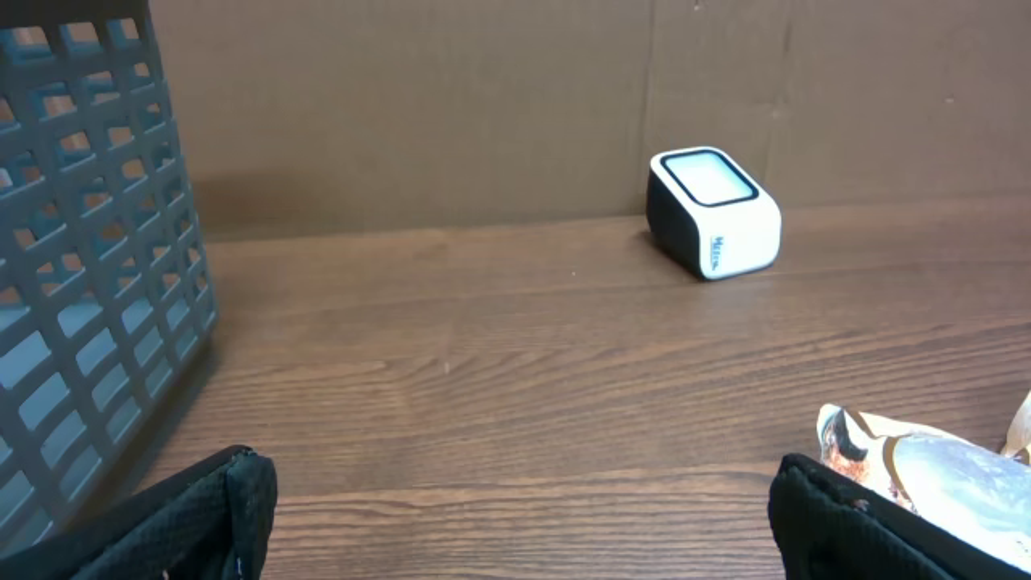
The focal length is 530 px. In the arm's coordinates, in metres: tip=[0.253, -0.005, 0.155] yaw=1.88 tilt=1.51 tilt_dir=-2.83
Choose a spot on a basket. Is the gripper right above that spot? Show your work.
Basket: at (105, 289)
Where the gripper would land: below the image
Error right in the image ~ -0.213 m
Error up in the image ~ 0.165 m
Image right, in the arm's axes = (cos(yaw), sin(yaw)) = (cos(1.88), sin(1.88)) = (-0.304, 0.953)
Image up, in the arm's axes = (-sin(yaw), cos(yaw)) = (-0.953, -0.304)
Move = error right * image right + error up * image up = -0.213 * (-0.304, 0.953) + 0.165 * (-0.953, -0.304) = (-0.092, -0.253) m
New position = tip + move = (0.253, -0.005) + (-0.092, -0.253) = (0.161, -0.258) m
Distance to move = sqrt((-0.092)**2 + (-0.253)**2) = 0.269 m
Lined up (within 0.02 m)? 0.269 >= 0.02, so no
